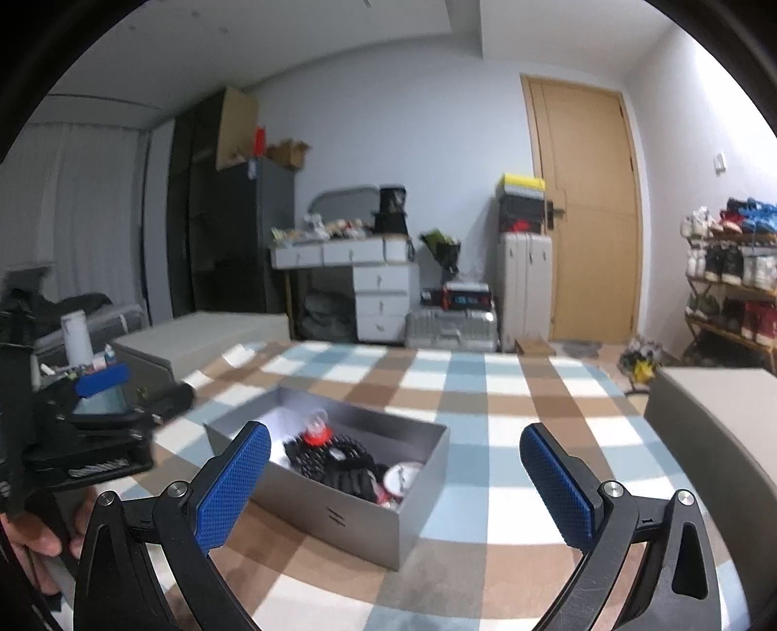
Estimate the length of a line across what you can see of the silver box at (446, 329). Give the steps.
True size ≈ 46.4 cm
Edges: (406, 327), (497, 332)
Apparent size = √((497 − 406)² + (332 − 327)²) = 91 px
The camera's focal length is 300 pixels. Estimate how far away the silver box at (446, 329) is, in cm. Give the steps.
Depth = focal length × true size / apparent size = 300 × 46.4 / 91 = 153.0 cm
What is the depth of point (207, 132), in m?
1.759
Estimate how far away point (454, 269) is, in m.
1.928
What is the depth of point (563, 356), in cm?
172.8
